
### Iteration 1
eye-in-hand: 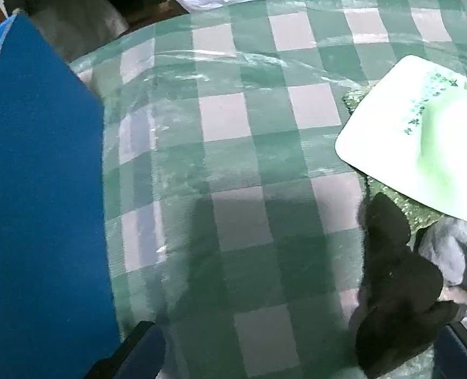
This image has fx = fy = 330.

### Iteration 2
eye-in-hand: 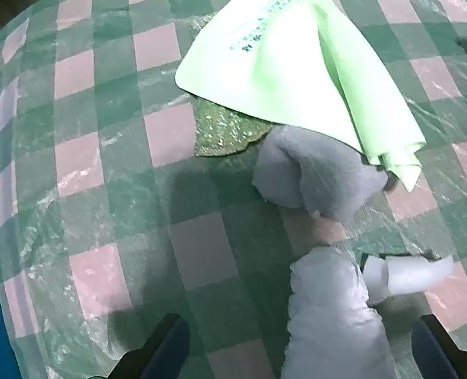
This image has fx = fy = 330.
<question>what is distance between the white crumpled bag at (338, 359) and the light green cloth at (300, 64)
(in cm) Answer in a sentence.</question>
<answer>The actual distance between the white crumpled bag at (338, 359) and the light green cloth at (300, 64) is close to 13.9 cm.</answer>
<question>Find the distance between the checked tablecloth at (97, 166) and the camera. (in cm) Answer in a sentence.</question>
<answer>The camera depth at the checked tablecloth at (97, 166) is 18.3 cm.</answer>
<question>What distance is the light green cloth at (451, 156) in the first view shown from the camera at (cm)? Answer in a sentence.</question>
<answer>The distance between the camera and the light green cloth at (451, 156) in the first view shown comes out to 15.8 cm.</answer>
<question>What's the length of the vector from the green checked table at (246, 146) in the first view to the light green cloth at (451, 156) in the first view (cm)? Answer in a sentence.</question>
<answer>The direct distance between the green checked table at (246, 146) in the first view and the light green cloth at (451, 156) in the first view works out to 12.4 cm.</answer>
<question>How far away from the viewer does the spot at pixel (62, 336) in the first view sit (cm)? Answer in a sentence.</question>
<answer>The spot at pixel (62, 336) in the first view has a depth from the camera of 12.4 cm.</answer>
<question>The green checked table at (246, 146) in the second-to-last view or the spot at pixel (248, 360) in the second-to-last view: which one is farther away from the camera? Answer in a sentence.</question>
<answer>Of the green checked table at (246, 146) in the second-to-last view and the spot at pixel (248, 360) in the second-to-last view, the one with the larger depth is the green checked table at (246, 146) in the second-to-last view.</answer>
